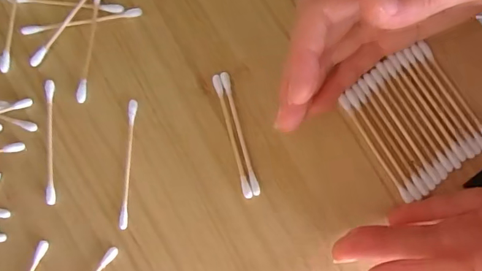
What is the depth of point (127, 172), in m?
0.234
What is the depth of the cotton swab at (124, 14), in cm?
25.4
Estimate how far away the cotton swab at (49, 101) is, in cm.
24.0
